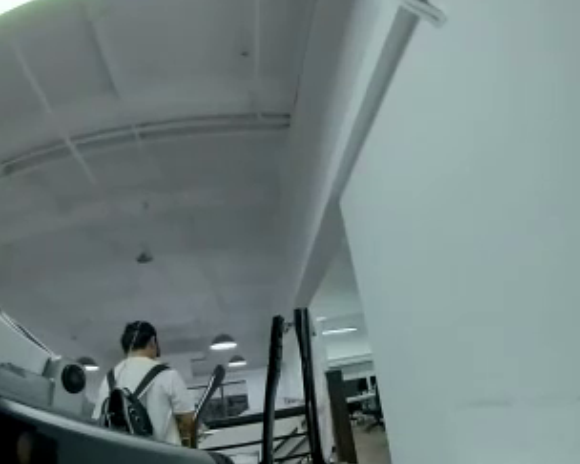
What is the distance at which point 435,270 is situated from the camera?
0.781 m

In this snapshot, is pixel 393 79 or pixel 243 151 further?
pixel 243 151

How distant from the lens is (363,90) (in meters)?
1.116

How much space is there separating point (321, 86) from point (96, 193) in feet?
9.455

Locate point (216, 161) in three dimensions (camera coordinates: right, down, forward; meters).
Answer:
(-0.811, -0.799, 3.316)

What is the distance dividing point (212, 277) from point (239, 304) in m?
0.867

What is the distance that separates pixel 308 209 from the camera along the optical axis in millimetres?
2325

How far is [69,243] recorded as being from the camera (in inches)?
151.68

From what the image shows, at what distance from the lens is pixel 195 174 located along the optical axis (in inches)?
134.79

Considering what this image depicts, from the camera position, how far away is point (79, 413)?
0.432 feet

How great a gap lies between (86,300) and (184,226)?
114.76 inches

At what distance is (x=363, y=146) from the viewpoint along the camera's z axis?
1.320 meters

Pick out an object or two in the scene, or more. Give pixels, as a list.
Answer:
- glasses (304, 382)

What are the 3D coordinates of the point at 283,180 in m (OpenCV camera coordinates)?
(-0.080, -0.599, 3.464)

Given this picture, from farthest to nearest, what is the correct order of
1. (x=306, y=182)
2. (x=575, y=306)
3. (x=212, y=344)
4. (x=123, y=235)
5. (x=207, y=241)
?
(x=212, y=344), (x=207, y=241), (x=123, y=235), (x=306, y=182), (x=575, y=306)

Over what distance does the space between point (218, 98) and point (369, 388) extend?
477.6 cm

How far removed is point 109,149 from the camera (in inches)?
103.43

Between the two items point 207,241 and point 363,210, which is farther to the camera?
point 207,241
